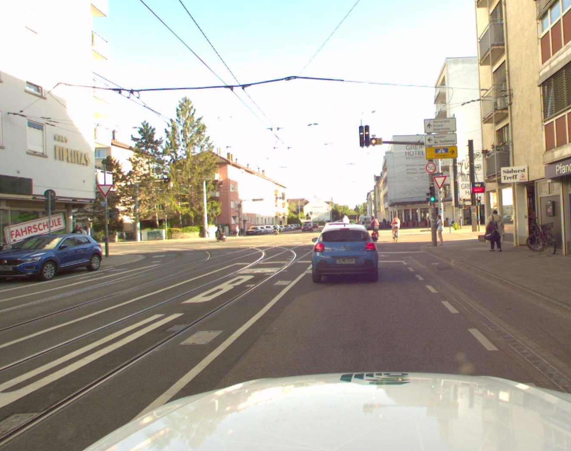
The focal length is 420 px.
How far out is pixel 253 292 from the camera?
9.61m

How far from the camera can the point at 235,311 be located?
7.73m

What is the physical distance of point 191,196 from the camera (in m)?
63.4

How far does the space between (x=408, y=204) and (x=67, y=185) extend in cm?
5094

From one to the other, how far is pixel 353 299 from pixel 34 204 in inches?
828

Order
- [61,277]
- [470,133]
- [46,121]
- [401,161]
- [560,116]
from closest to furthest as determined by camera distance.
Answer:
[560,116] < [61,277] < [46,121] < [470,133] < [401,161]

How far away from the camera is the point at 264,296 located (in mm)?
9004

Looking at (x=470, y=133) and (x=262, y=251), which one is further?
(x=470, y=133)

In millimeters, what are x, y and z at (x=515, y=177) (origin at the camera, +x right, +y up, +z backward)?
(8959, 1841, -14729)

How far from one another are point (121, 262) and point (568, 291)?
20.4 meters

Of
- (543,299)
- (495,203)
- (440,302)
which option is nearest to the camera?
(543,299)

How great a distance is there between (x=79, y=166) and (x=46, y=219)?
3.14 metres

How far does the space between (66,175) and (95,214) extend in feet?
137

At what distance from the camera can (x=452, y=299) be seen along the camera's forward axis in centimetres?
766

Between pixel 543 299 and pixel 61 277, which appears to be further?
pixel 61 277

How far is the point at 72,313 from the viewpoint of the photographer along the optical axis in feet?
28.2

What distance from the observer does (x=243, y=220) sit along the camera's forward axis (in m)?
79.1

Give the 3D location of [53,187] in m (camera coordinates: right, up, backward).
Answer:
(-10.84, 1.84, -22.89)

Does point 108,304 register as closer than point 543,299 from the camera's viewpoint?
No

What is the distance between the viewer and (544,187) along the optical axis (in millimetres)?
13459

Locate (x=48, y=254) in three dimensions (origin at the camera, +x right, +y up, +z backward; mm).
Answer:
(-7864, -960, -16341)

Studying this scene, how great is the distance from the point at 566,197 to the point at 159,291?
12.0 m

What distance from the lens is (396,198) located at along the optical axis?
70062 mm
